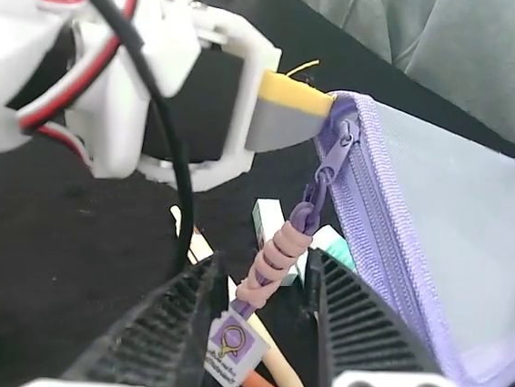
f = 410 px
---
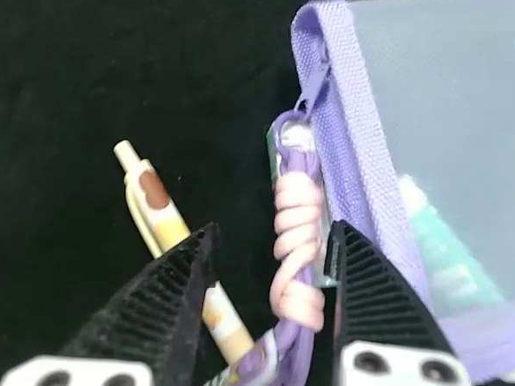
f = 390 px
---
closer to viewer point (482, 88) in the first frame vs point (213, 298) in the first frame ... Point (213, 298) in the first frame.
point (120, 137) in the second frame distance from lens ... 15.8 cm.
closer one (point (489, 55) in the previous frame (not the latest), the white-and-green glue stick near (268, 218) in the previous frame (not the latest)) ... The white-and-green glue stick near (268, 218) in the previous frame (not the latest).
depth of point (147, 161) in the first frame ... 10.9 cm.
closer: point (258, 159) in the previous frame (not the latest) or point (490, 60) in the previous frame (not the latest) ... Point (258, 159) in the previous frame (not the latest).
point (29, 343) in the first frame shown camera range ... 20.4 cm.
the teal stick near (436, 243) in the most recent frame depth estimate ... 15.7 cm.
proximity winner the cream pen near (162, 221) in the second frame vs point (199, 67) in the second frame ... The cream pen near (162, 221) in the second frame.
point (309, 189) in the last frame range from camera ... 14.1 cm.
